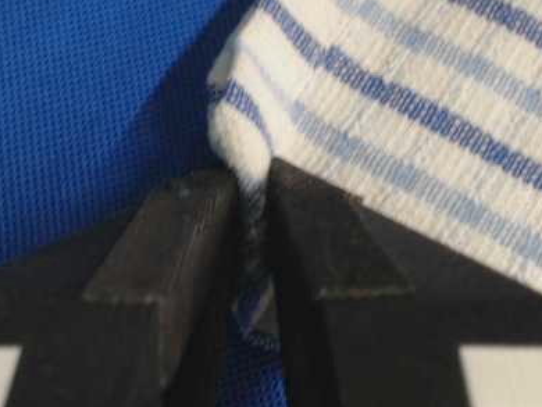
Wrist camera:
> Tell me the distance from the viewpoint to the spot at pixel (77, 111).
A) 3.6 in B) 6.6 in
B)
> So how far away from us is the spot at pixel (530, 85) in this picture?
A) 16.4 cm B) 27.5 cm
A)
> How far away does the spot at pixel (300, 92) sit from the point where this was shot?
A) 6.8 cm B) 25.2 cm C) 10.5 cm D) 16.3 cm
D)
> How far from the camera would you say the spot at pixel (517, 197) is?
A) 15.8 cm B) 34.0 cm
A)
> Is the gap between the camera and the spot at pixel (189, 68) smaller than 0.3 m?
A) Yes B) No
A)
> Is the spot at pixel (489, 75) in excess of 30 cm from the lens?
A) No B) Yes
A)
